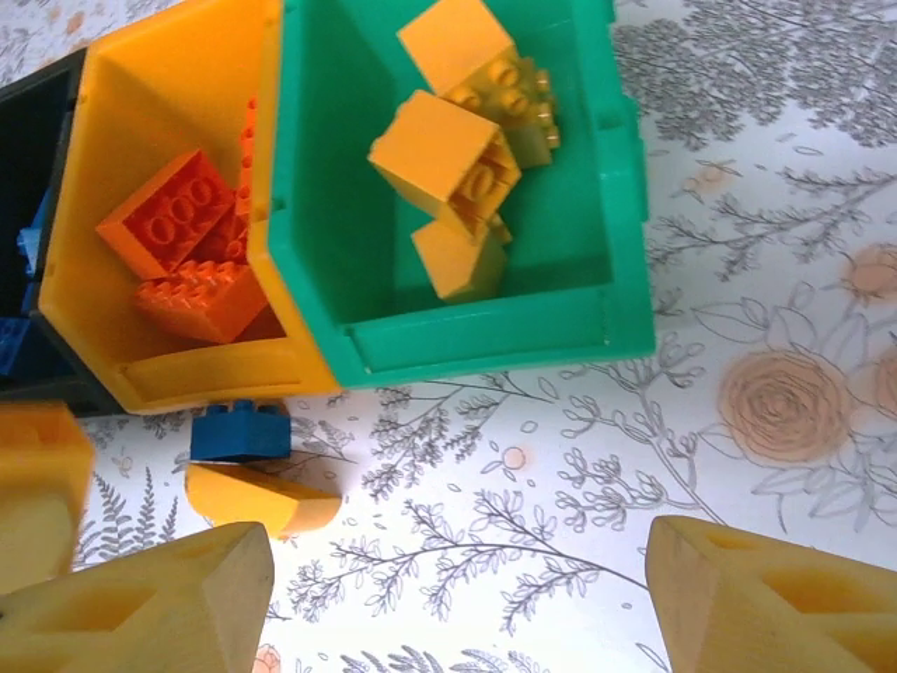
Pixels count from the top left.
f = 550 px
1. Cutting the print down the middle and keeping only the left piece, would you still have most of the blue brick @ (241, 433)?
yes
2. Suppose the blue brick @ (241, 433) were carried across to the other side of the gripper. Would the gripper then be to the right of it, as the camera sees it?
no
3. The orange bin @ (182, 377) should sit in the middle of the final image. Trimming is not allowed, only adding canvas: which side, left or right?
left
